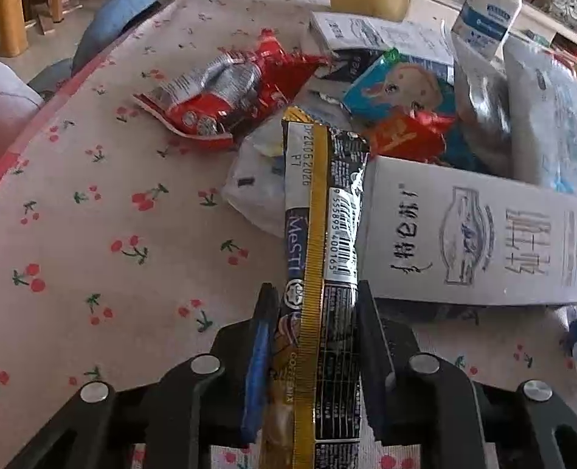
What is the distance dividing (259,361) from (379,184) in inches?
3.09

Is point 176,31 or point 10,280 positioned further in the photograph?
point 176,31

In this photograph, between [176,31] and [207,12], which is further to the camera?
[207,12]

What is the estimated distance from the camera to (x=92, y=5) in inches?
46.94

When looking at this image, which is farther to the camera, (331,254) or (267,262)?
(267,262)

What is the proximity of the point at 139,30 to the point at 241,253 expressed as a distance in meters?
0.22

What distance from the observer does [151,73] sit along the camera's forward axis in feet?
0.72

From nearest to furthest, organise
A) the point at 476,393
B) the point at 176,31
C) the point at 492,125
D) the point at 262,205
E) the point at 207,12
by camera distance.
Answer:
the point at 476,393, the point at 262,205, the point at 492,125, the point at 176,31, the point at 207,12

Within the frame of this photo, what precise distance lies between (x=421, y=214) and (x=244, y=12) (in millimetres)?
283

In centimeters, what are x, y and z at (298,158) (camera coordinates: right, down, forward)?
(0.3, -2.6, 12.5)

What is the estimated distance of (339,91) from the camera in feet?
0.82

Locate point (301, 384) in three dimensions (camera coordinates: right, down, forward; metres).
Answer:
(0.003, 0.042, 0.099)

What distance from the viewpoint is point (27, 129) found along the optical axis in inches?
6.77

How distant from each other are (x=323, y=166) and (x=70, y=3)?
1692 millimetres

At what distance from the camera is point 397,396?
74 mm

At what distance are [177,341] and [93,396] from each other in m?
0.06

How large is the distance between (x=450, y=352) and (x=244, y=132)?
14.6cm

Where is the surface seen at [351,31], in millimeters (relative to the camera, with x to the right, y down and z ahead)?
(46, -155, 252)

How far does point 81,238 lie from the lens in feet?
0.47

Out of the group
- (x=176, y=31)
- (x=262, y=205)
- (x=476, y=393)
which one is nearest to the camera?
(x=476, y=393)

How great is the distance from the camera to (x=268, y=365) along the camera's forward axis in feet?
0.30

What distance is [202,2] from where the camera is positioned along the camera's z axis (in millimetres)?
307

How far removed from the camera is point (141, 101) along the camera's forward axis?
19.4cm
